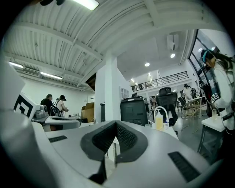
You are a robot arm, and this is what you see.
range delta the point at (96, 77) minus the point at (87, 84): -127 cm
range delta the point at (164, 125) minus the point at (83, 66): -163 cm
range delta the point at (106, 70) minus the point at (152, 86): -427 cm
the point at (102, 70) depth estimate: 217 cm
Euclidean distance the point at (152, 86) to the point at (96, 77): 591 cm
